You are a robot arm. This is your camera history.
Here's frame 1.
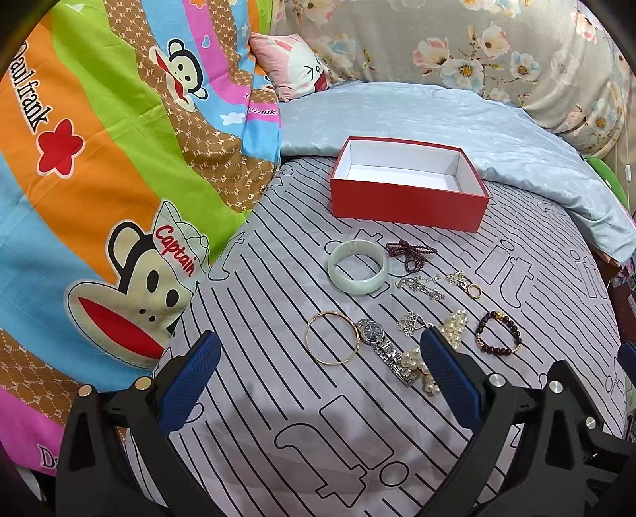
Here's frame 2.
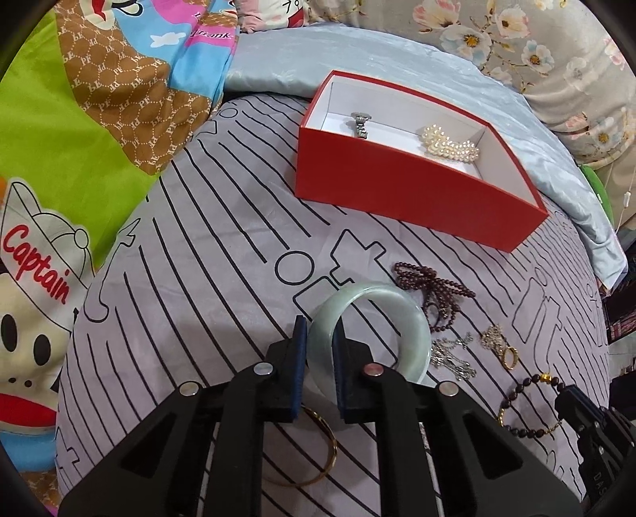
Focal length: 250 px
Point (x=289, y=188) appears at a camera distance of 7.8 inches.
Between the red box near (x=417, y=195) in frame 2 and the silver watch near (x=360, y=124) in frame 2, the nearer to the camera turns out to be the red box.
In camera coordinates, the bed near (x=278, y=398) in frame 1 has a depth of 7.9 inches.
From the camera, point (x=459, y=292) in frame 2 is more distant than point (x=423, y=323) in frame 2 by 1.1 inches.
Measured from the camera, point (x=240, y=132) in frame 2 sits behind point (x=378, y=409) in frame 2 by 6.9 inches.
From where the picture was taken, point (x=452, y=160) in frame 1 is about 15.8 inches away.
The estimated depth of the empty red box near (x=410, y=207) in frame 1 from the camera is 12.4 inches.
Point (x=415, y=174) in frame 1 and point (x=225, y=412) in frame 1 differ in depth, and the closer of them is point (x=225, y=412) in frame 1.
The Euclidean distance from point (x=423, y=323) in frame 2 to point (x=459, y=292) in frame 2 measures 2.1 inches.
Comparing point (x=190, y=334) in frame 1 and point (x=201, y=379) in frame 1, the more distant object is point (x=190, y=334) in frame 1.
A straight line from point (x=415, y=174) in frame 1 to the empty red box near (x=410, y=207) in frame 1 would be 6.4 inches long.
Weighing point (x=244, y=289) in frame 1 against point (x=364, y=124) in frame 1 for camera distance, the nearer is point (x=244, y=289) in frame 1.
